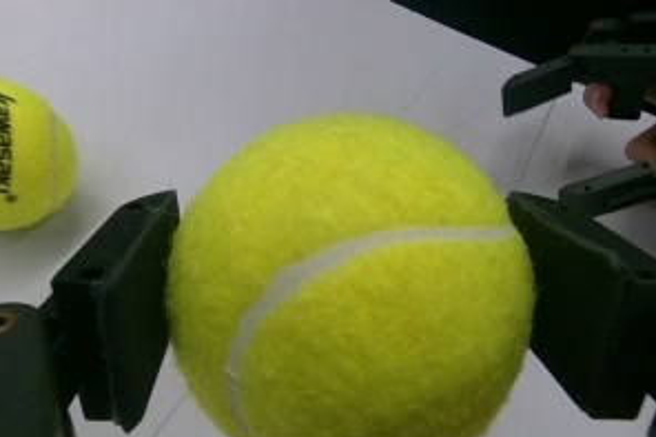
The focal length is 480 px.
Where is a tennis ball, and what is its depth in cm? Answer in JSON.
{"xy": [351, 298], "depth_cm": 7.4}
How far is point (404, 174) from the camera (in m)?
0.080
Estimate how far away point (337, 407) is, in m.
0.076
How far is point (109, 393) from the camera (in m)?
0.081
